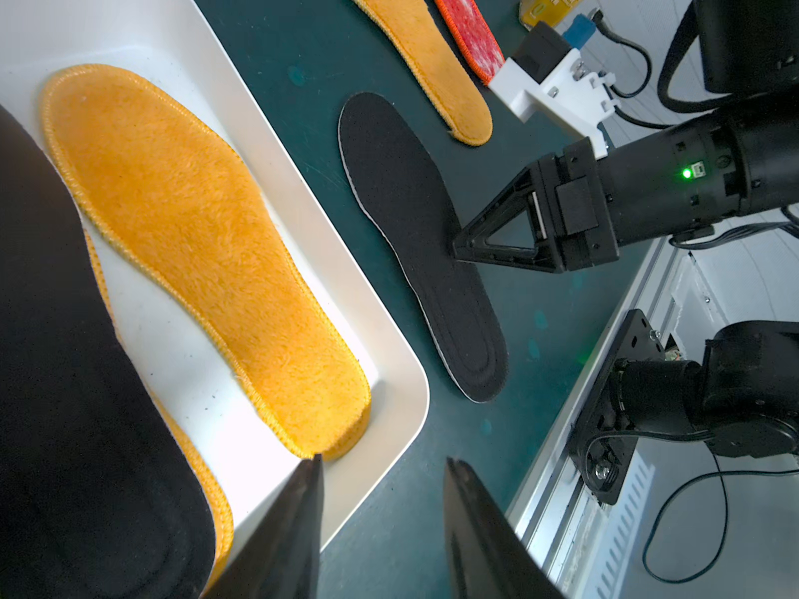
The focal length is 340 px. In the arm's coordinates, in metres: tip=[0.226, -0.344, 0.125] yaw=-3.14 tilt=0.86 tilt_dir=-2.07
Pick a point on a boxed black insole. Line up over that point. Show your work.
Boxed black insole: pixel (15, 337)
Going straight down, the gripper lands at: (295, 435)
Error right in the image ≈ -0.114 m
Error up in the image ≈ 0.042 m
Image right, in the arm's axes = (cos(yaw), sin(yaw)) = (cos(-3.14), sin(-3.14)) = (-1.000, -0.002)
Image up, in the arm's axes = (-sin(yaw), cos(yaw)) = (0.002, -1.000)
Move = error right × image right + error up × image up = -0.114 × (-1.000, -0.002) + 0.042 × (0.002, -1.000) = (0.114, -0.042) m
Target = tip + move = (0.226, -0.344) + (0.114, -0.042) = (0.340, -0.386) m
Length of the move = √(0.114² + (-0.042)²) = 0.121 m
Lined up already (within 0.02 m)? 0.121 ≥ 0.02, so no
